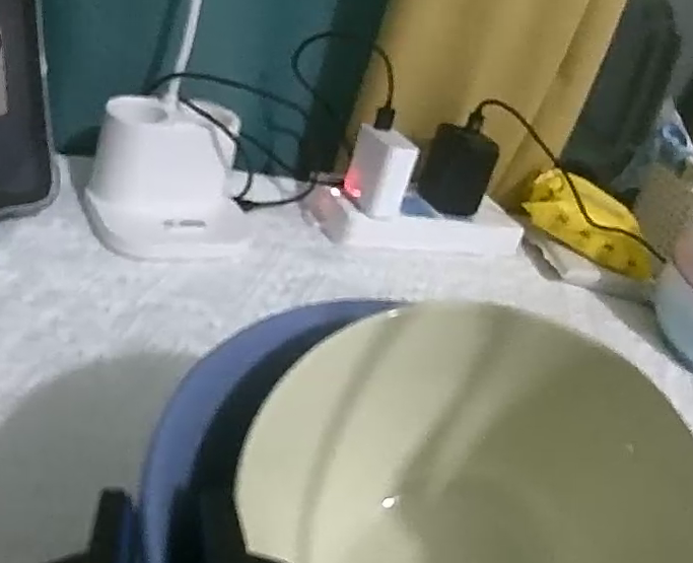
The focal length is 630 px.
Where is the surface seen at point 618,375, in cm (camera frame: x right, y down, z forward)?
(7.7, 2.3, 16.1)

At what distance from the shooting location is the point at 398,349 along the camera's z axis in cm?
16.4

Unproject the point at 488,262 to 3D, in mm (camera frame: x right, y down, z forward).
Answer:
(121, -18, 520)

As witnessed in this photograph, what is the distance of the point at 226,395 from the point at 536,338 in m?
0.087

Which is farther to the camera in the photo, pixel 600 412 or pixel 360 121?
pixel 360 121

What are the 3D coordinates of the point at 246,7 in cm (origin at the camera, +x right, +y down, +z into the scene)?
(-5.9, -19.4, 40.7)

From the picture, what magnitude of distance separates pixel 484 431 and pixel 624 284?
44.6 centimetres

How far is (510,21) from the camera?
1.534ft

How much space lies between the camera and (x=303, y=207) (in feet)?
1.580

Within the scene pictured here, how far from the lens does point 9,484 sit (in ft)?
0.648

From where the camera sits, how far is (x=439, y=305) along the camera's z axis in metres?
0.166

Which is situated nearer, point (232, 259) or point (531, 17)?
point (232, 259)

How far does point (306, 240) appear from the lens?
1.450 ft

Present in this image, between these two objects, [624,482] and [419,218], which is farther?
[419,218]

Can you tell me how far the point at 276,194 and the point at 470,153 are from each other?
0.156 metres

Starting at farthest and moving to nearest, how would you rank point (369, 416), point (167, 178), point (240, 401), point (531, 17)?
point (531, 17), point (167, 178), point (369, 416), point (240, 401)

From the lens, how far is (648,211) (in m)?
0.622

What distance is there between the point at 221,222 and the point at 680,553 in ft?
1.098

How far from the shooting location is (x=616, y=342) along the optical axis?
1.593 feet

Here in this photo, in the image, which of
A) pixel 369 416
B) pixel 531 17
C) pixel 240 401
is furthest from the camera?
pixel 531 17

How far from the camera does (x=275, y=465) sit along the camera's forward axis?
5.36 inches

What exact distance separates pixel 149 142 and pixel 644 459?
318 mm

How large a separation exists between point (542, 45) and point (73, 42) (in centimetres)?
37.3
